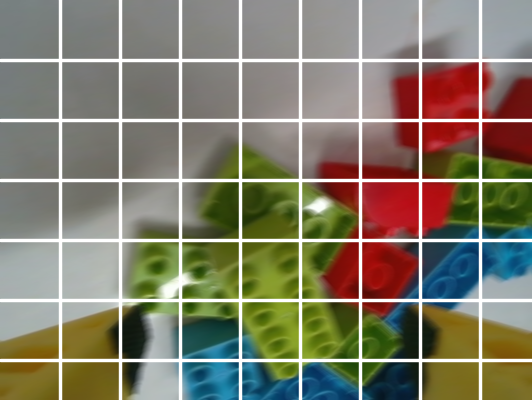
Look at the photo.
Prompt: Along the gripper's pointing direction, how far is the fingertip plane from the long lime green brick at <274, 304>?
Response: Measured along the approach axis, the fingertips are short of the long lime green brick at <274, 304> by 2.1 cm.

